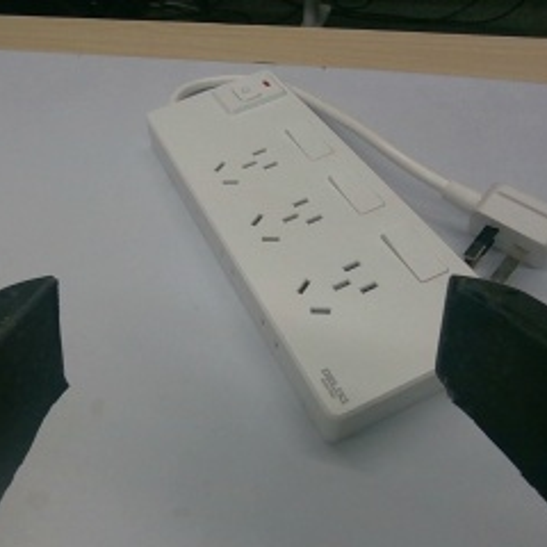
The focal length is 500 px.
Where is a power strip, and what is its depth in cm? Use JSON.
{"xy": [338, 263], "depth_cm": 21.4}
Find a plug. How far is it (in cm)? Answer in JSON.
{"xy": [518, 222], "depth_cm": 20.7}
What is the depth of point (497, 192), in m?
0.213
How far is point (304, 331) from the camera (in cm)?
19.7
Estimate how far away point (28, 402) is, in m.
0.082
